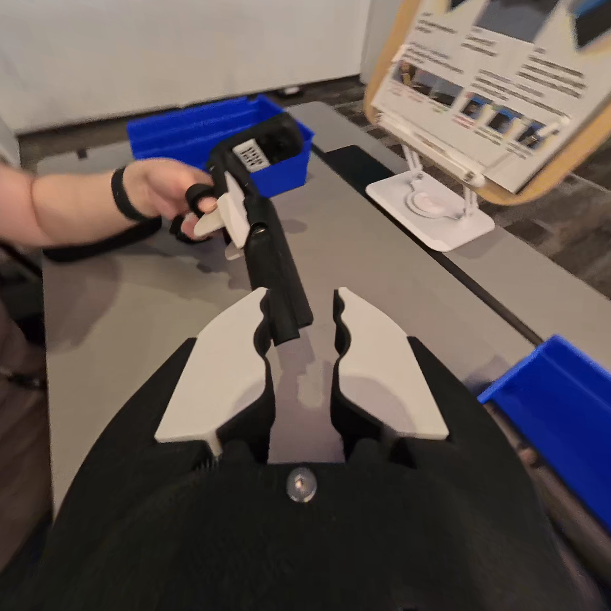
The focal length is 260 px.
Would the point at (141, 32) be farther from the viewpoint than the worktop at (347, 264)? yes
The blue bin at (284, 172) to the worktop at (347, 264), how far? 9.0 inches
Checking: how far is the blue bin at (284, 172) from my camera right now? 19.5 inches
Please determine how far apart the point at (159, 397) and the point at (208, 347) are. 0.9 inches
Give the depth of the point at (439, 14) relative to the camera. 13.5 inches
